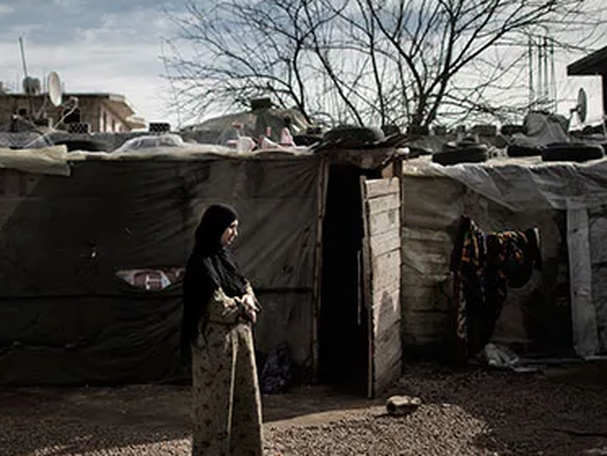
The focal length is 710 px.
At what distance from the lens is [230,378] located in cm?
412

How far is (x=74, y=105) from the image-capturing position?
585 inches

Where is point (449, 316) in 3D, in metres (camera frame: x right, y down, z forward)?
(1.55, 0.95, 7.79)

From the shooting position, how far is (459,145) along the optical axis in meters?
10.2

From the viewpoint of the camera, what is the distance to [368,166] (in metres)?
6.81

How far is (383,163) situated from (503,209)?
1.86 meters

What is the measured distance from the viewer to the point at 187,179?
22.7ft

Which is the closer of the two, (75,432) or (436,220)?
(75,432)

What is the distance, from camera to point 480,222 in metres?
8.06

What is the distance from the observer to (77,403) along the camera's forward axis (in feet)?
20.2

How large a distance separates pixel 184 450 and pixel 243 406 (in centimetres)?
88

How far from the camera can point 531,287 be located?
808 cm

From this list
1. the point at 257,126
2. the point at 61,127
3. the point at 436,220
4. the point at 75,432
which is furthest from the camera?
the point at 61,127

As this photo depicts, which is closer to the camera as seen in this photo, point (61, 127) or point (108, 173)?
point (108, 173)

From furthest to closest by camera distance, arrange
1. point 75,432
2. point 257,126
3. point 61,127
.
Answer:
point 61,127 → point 257,126 → point 75,432

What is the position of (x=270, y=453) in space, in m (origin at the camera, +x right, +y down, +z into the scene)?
(-0.23, 1.53, 4.84)

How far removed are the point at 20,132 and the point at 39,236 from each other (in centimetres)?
729

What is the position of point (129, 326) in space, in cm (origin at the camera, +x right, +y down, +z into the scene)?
(-171, 97, 679)

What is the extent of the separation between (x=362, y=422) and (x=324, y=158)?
2.58m

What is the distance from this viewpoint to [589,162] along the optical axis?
8.34m

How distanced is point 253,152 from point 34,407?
3153 mm

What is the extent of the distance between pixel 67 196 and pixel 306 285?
2532 millimetres

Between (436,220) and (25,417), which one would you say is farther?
(436,220)
